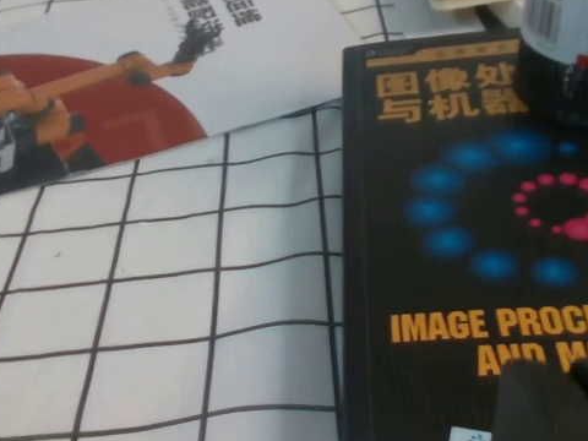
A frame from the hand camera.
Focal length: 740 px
Q1. How far off is the spot at pixel (x=132, y=113) from whoever took this picture? Answer in cm.
A1. 44.1

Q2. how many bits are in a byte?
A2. eight bits

Q3. farther from camera: the brochure at (x=91, y=87) than the textbook at (x=459, y=260)? Reply YES or NO.
A3. YES.

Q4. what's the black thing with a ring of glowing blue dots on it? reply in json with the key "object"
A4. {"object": "book"}

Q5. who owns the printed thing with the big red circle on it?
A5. i can't tell who owns it from the photo.

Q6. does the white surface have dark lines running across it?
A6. yes, it has dark lines forming a grid.

